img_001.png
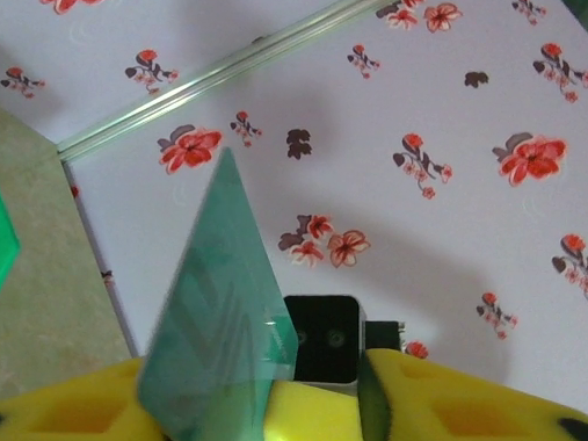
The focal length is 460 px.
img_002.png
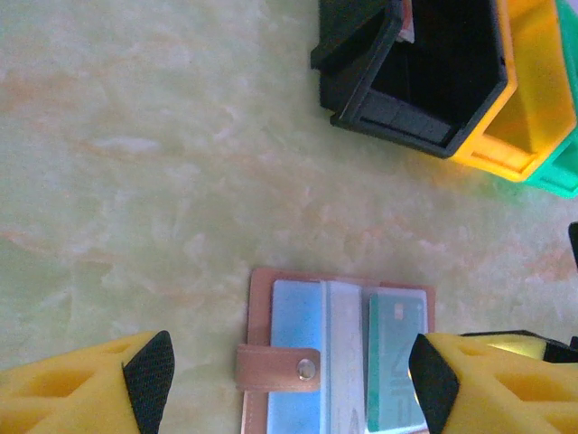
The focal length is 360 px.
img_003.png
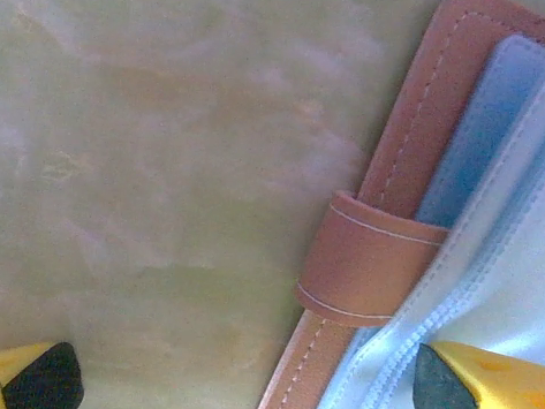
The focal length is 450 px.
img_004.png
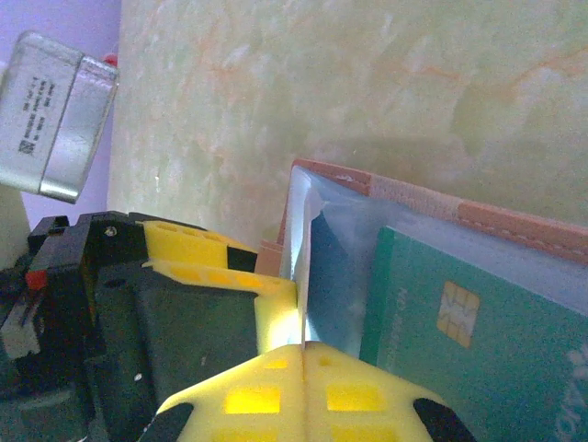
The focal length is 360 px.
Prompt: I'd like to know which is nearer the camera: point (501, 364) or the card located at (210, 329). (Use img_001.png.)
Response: the card located at (210, 329)

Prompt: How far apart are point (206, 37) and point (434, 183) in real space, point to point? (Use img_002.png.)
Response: around 22.3 cm

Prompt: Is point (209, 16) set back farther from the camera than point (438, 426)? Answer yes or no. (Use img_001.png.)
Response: yes

